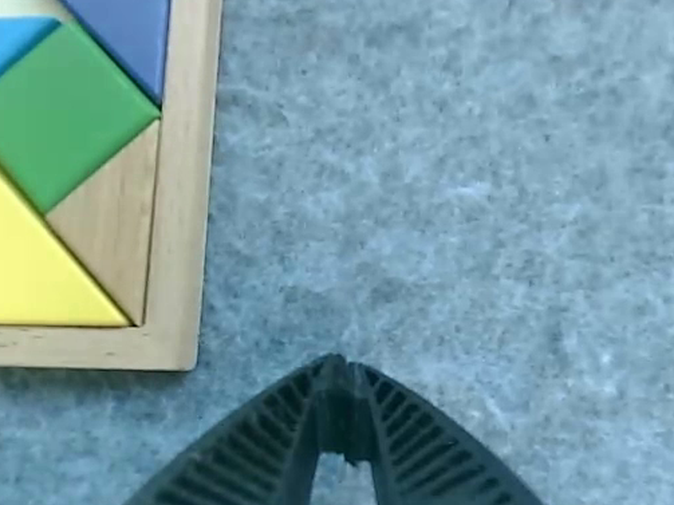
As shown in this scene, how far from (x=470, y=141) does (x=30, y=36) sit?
0.109 m

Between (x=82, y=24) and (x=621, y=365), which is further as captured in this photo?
(x=82, y=24)

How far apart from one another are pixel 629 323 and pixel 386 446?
0.225ft

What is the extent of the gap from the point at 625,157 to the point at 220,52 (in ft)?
0.337

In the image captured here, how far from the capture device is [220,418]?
140mm

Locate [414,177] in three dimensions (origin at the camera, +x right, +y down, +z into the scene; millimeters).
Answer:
(19, -18, 144)

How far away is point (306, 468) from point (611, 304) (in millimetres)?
78

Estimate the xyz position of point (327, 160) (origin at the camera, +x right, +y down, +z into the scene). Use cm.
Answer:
(-0.2, -2.2, 14.8)

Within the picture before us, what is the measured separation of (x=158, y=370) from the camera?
14.1 cm

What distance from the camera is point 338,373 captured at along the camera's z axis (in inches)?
4.70

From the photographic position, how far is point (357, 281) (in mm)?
142

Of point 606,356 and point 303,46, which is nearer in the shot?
point 606,356

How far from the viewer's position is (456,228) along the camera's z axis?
141mm

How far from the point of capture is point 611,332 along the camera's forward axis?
13.3cm

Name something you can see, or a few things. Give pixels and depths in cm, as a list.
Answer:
- tray (194, 206): 14.4 cm

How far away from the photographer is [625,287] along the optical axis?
0.439ft

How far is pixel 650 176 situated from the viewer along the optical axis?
0.451ft
